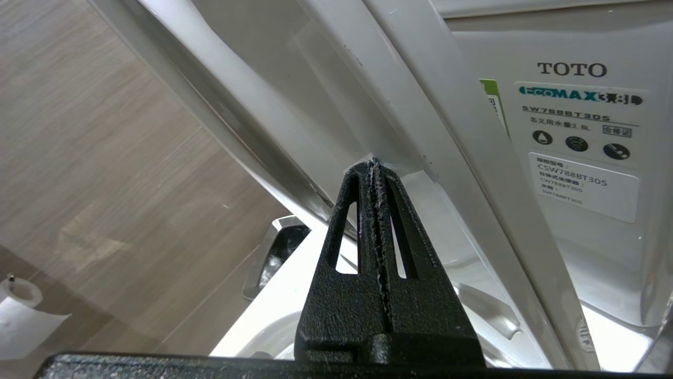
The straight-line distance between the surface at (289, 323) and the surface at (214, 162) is 40.6 centimetres.
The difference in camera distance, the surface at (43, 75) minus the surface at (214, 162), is -18.3 centimetres.
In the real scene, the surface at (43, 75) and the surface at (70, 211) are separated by 24.1 centimetres, point to point.
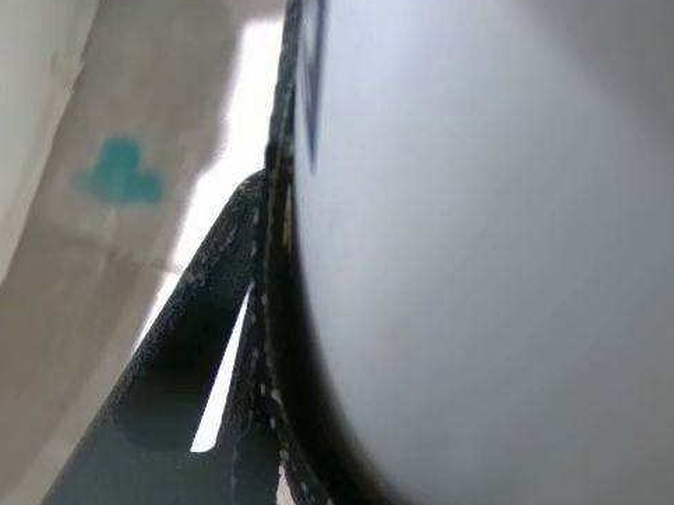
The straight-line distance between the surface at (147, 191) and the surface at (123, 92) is 6.4 centimetres.
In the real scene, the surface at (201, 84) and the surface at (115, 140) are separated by 6.6 centimetres, point to point.
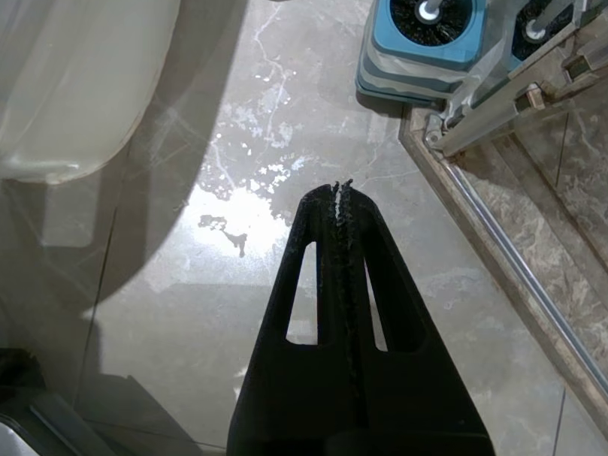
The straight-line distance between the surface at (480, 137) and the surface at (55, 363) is 55.1 centimetres.
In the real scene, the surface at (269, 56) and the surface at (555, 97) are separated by 37.1 centimetres, point to point.
